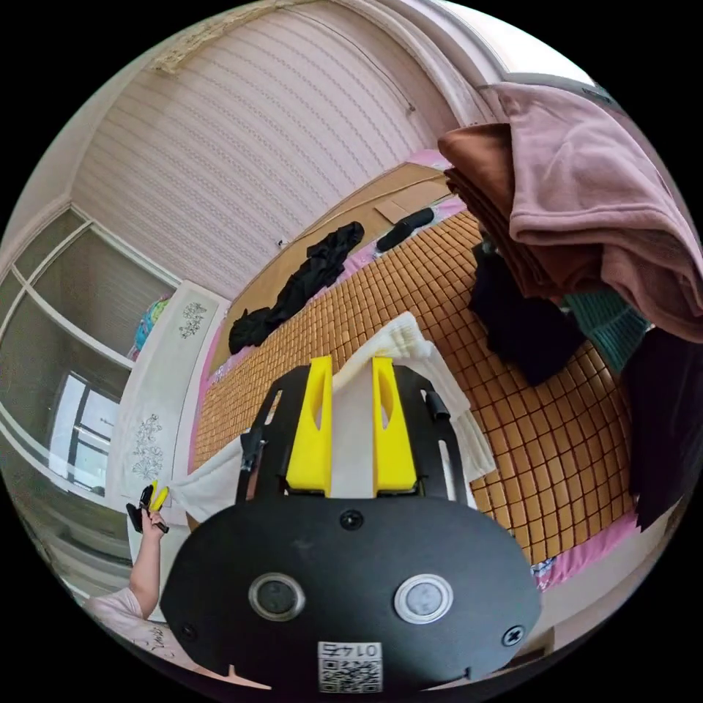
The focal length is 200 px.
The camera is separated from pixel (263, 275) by 1.50 metres.
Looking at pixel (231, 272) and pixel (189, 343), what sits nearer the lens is pixel (189, 343).
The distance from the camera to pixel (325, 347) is 0.61 metres.
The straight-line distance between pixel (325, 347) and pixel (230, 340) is 0.86 metres.
